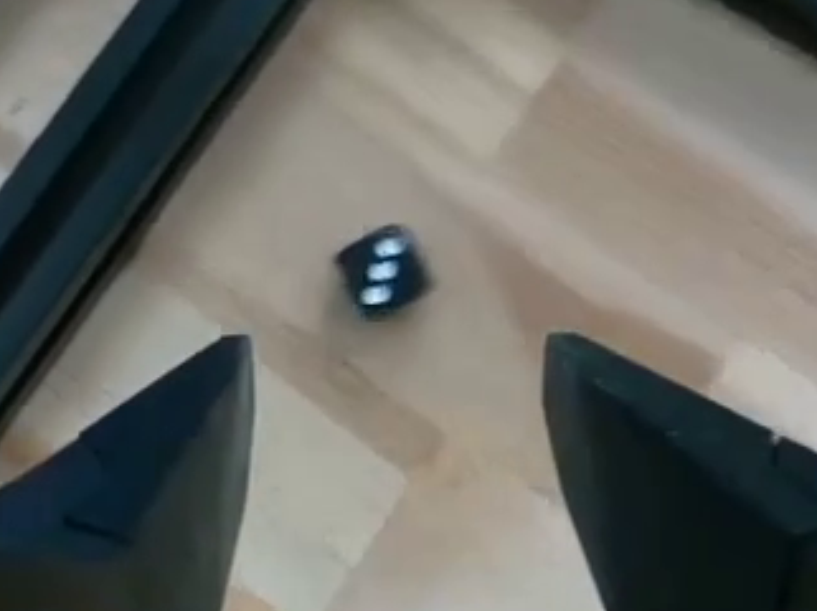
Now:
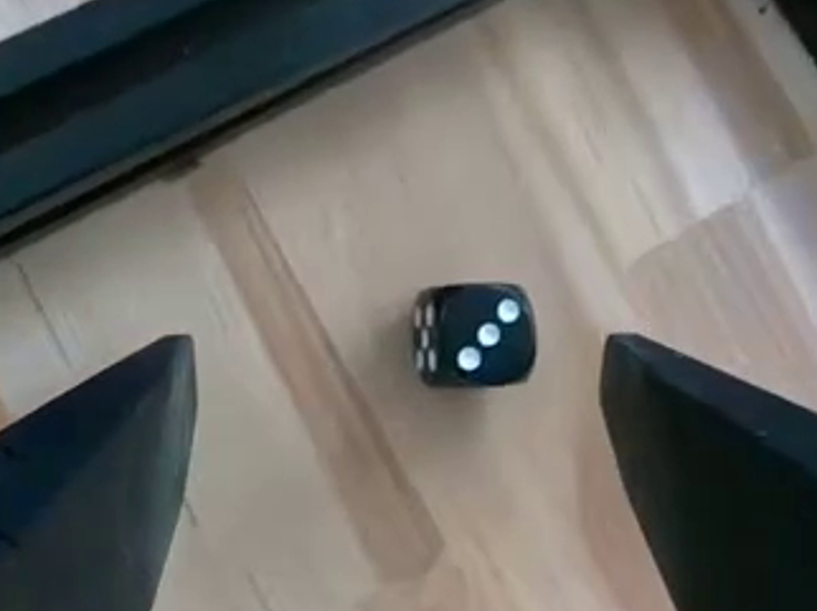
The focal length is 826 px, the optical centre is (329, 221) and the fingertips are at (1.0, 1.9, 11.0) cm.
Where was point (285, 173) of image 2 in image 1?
[213, 218]
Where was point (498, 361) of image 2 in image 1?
[403, 285]
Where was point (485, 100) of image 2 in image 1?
[325, 93]
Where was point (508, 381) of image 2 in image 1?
[417, 295]
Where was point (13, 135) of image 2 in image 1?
[1, 295]
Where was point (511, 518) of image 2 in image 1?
[481, 389]
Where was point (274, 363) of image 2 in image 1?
[260, 361]
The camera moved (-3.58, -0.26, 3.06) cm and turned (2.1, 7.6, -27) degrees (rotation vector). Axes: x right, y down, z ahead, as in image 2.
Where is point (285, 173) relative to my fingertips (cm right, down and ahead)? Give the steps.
Match in image 1: (213, 218)
Lens distortion: small
Without the rotation = (213, 218) rotated by (-2.1, -7.6, 27) degrees = (110, 168)
Parallax in x = 110 - 285 = -175 px
Pixels from centre = 110 - 329 = -219 px
Depth = (focal length · move right - pixels from centre · move ahead) / parallax = (826 · (-3.58) - (-219) · 3.06) / (-175) = (-2957.08 - (-670.14)) / (-175) = -2286.94 / (-175) = 13.1 cm
Right of the camera = (x - centre x) · depth / focal length = (285 - 329) · 13.1 / 826 = -0.7 cm
Down from the camera = (y - centre y) · depth / focal length = (173 - 221) · 13.1 / 826 = -0.8 cm
Offset = (right, down, depth) - fingertips = (-0.7, -0.8, 13.1) - (1.0, 1.9, 11.0) = (-1.7, -2.7, 2.1) cm
Is that point where the fingertips would close? no
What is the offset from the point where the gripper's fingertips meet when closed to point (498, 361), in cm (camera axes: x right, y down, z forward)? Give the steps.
Match in image 1: (403, 285)
Lens distortion: small
Without the rotation = (403, 285) rotated by (-2.1, -7.6, 27) degrees = (253, 316)
Parallax in x = 253 - 498 = -245 px
Pixels from centre = 253 - 329 = -76 px
Depth = (focal length · move right - pixels from centre · move ahead) / parallax = (826 · (-3.58) - (-76) · 3.06) / (-245) = (-2957.08 - (-232.56)) / (-245) = -2724.52 / (-245) = 11.1 cm
Right of the camera = (x - centre x) · depth / focal length = (498 - 329) · 11.1 / 826 = 2.3 cm
Down from the camera = (y - centre y) · depth / focal length = (361 - 221) · 11.1 / 826 = 1.9 cm
Offset = (right, down, depth) - fingertips = (2.3, 1.9, 11.1) - (1.0, 1.9, 11.0) = (1.3, 0.0, 0.1) cm
Is that point where the fingertips would close? yes
